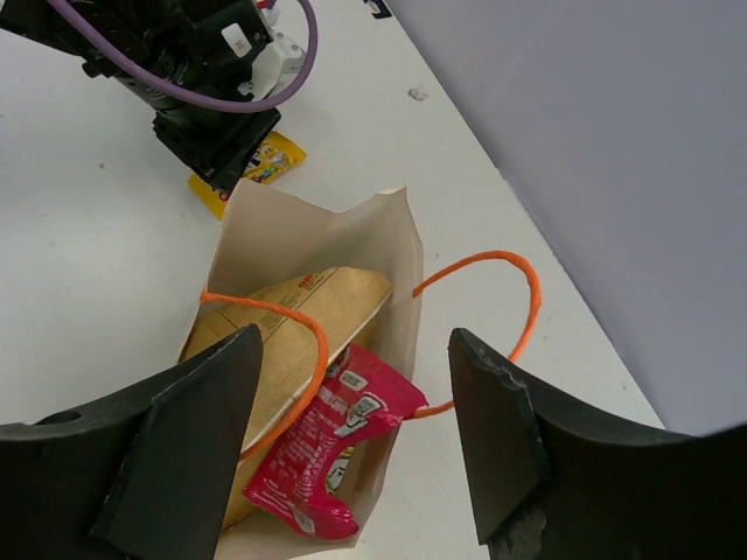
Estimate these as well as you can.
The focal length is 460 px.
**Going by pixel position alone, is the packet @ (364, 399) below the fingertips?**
Yes

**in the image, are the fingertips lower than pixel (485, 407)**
No

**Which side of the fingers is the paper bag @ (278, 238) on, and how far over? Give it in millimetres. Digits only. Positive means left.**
54

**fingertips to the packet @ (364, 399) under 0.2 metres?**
Yes

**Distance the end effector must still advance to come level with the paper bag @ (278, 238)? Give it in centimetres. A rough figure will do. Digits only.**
12

